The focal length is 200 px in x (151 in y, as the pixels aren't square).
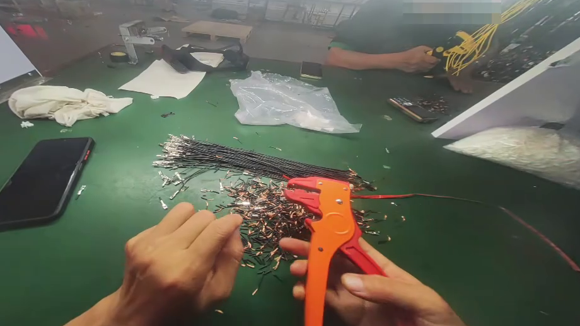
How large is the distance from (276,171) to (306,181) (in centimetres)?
9.4

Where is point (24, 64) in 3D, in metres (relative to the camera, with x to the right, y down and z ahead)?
(-0.603, -0.295, 0.283)

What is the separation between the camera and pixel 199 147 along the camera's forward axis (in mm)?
314

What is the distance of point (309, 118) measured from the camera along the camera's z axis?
16.48 inches

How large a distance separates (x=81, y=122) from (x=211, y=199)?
33.4cm

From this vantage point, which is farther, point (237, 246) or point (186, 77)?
point (186, 77)

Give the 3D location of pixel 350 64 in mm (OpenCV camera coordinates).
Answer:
(230, -498, 771)

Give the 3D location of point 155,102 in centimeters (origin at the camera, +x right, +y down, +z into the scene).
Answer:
(-30.2, -18.0, 37.6)

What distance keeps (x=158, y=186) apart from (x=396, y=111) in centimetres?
63.2

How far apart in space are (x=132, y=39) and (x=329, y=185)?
0.717 meters

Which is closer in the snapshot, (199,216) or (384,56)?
(199,216)

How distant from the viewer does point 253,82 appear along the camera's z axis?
433 millimetres

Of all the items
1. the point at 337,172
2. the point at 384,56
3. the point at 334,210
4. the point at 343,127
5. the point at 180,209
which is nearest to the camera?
the point at 180,209

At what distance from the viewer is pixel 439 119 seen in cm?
61.9

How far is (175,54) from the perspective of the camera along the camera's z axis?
444 mm

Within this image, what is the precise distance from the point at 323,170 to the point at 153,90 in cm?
45.8

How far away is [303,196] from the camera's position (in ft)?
0.779

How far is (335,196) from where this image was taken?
0.242 meters

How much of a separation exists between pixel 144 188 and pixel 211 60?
608mm

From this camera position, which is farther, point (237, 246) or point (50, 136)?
point (50, 136)

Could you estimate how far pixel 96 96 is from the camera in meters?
0.296

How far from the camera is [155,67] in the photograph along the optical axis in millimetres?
483

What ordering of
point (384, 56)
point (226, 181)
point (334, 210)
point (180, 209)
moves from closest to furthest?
1. point (180, 209)
2. point (334, 210)
3. point (226, 181)
4. point (384, 56)
